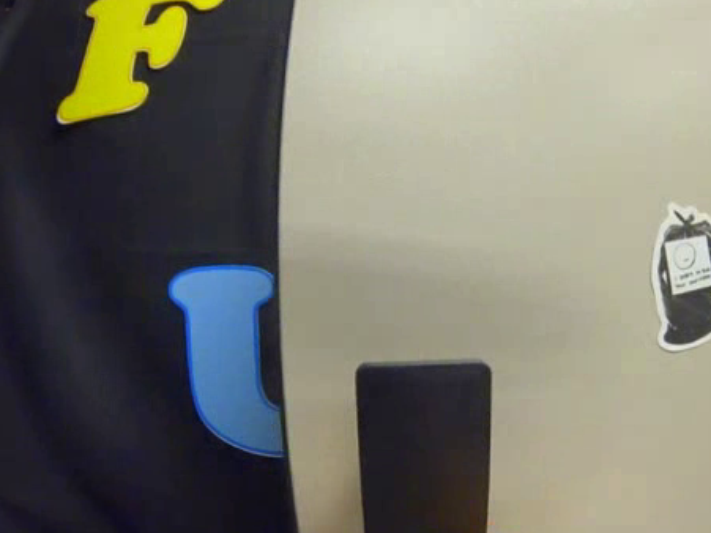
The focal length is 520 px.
Please report the distance between the lens and pixel column 186, row 346. [m]

0.743

Quick one: depth of pixel column 158, row 40 in m?

0.763

Is distance camera to pixel column 210, row 197 smaller than 1 metre?

Yes

